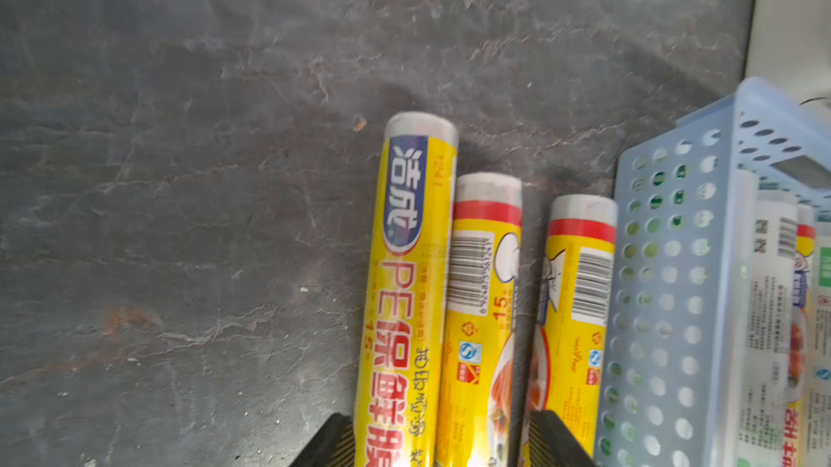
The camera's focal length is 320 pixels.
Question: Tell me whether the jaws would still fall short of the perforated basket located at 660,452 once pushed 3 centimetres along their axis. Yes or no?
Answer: Yes

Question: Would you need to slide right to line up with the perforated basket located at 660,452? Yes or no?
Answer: Yes

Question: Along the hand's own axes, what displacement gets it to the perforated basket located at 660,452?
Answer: Right: 11.6 centimetres; down: 7.5 centimetres; forward: 4.3 centimetres

